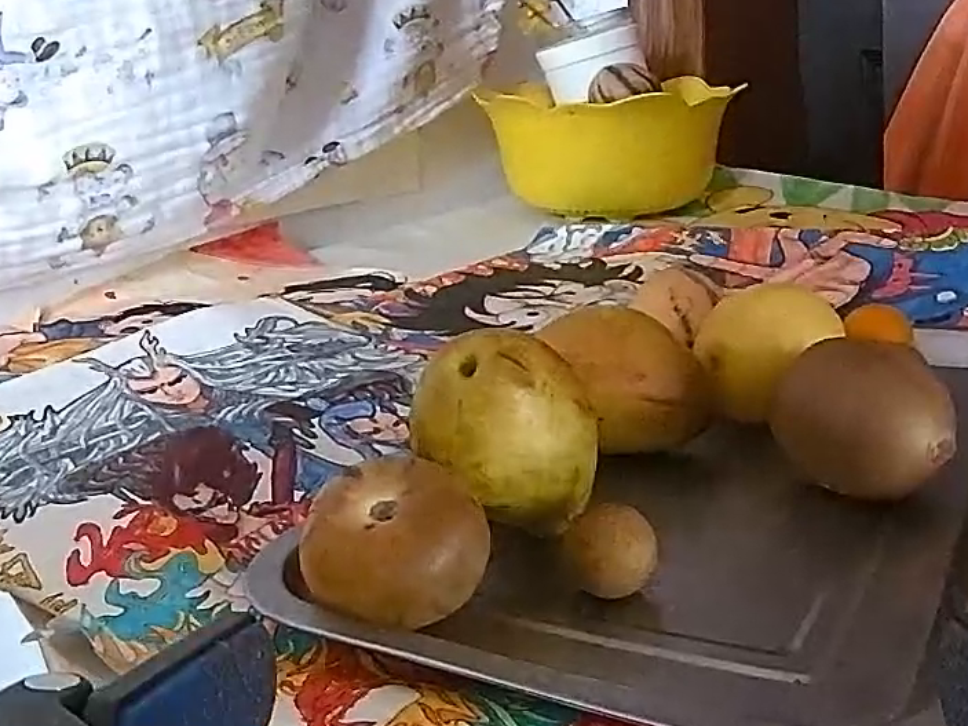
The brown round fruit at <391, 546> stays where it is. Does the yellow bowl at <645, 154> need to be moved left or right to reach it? Left
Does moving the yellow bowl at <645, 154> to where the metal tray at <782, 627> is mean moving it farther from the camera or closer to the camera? Closer
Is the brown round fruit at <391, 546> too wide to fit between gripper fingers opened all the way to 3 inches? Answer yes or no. No
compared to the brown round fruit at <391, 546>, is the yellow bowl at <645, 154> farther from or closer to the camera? Farther
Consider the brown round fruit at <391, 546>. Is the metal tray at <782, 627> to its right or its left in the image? Right
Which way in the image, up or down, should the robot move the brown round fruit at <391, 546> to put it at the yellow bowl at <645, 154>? Up
